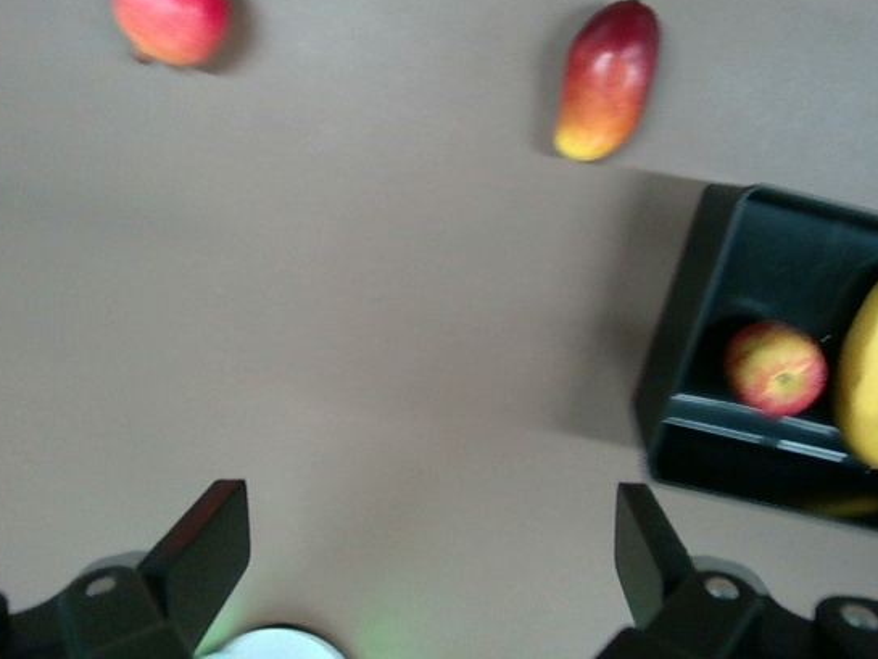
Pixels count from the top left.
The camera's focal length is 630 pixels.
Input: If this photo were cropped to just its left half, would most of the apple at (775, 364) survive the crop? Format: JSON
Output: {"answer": "no"}
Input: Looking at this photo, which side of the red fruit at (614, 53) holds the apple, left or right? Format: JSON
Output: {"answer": "right"}
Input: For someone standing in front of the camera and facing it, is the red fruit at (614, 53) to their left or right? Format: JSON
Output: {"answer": "left"}
